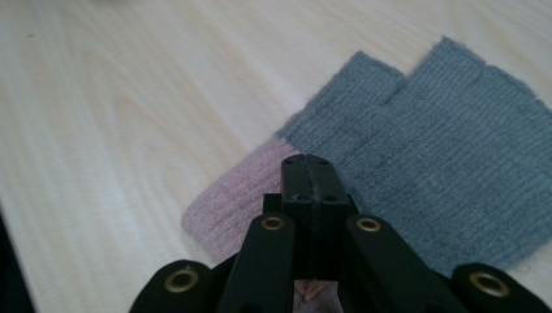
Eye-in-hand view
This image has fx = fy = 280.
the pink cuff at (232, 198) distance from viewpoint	107 mm
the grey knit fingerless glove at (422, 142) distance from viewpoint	113 mm
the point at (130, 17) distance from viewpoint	174 mm
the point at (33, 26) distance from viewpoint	177 mm
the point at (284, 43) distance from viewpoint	157 mm
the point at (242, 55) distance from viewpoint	156 mm
